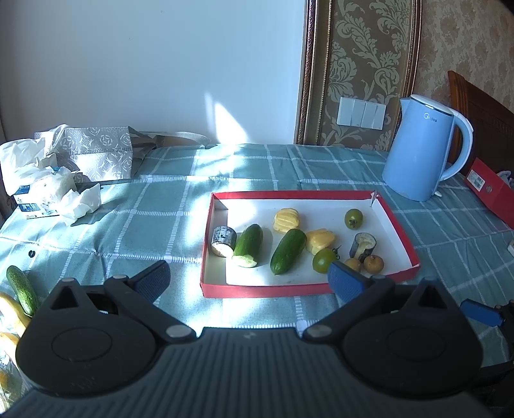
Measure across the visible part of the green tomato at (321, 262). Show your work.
Actual size ≈ 3.6 cm
Edges: (315, 271), (332, 250)
Size in pixels = √((332 - 315)² + (271 - 250)²) = 27 px
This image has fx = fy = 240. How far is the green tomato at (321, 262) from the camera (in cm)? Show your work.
Distance from the camera = focal length · actual size / size in pixels = 240 · 3.6 / 27 = 32.0 cm
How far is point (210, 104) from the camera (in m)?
0.71
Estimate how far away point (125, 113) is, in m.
0.69
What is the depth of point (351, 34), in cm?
51.2
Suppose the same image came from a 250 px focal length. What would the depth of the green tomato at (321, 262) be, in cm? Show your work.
Distance from the camera = focal length · actual size / size in pixels = 250 · 3.6 / 27 = 33.3 cm
